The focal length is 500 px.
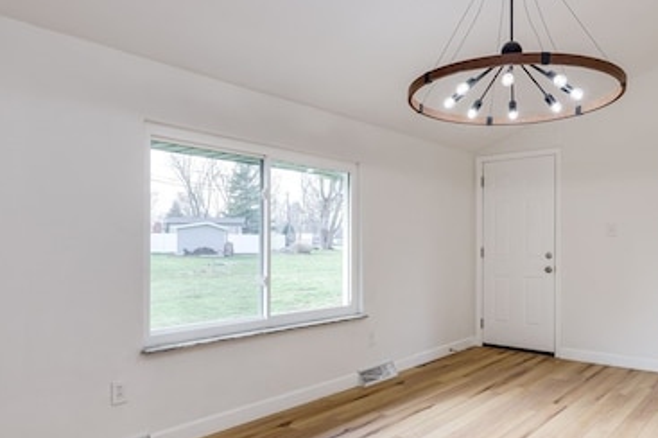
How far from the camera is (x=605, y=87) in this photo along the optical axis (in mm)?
4306

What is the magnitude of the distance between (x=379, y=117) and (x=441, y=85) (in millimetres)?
630

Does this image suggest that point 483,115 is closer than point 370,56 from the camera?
No

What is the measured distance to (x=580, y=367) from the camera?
4.54 m

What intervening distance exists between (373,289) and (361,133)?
138 centimetres

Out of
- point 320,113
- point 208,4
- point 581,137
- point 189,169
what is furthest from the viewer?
point 581,137

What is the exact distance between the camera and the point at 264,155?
3639 mm

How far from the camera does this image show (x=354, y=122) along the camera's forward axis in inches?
169

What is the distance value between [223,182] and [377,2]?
1.51 meters

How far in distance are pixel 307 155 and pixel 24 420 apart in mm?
2440

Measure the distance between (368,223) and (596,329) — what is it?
2556mm

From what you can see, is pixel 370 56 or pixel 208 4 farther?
pixel 370 56

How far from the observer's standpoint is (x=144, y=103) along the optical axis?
301 centimetres

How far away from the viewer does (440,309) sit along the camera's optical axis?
201 inches

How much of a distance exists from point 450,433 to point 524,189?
3.14 metres

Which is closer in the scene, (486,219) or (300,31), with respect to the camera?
(300,31)

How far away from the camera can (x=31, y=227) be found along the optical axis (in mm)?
2562

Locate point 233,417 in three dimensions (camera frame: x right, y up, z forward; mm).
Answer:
(-617, -1319, 3273)

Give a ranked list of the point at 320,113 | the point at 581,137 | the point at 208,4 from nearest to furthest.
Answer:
the point at 208,4 → the point at 320,113 → the point at 581,137

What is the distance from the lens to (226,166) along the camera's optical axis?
3498 millimetres

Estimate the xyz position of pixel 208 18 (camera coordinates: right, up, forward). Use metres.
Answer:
(-0.64, 1.09, 2.85)

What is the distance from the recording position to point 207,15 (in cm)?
282

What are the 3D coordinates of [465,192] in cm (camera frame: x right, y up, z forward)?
(157, 29, 557)
